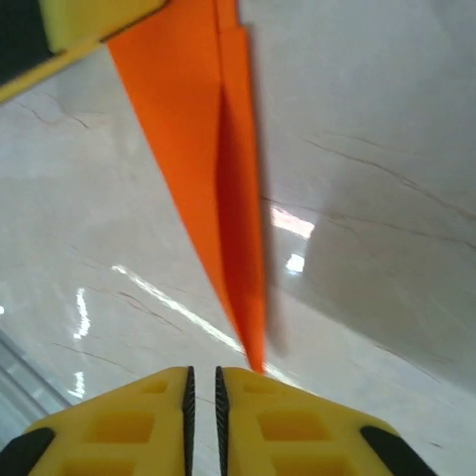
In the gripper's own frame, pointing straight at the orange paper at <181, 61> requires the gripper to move up.
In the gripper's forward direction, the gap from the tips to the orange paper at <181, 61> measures 5.0 centimetres.
